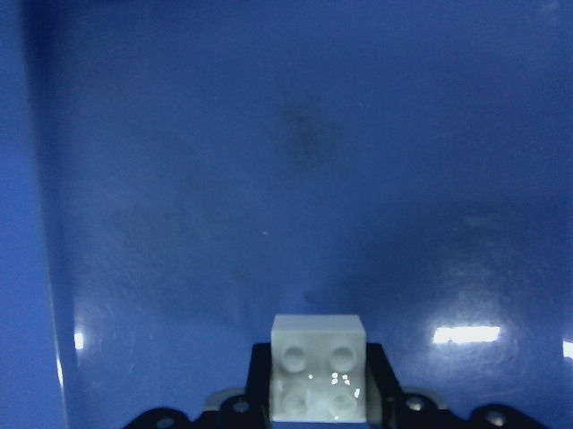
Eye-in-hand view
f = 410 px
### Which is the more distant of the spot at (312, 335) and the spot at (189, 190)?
The spot at (189, 190) is farther.

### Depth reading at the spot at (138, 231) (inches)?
About 6.6 inches from the camera.

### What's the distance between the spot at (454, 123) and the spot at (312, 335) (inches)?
About 3.7 inches.

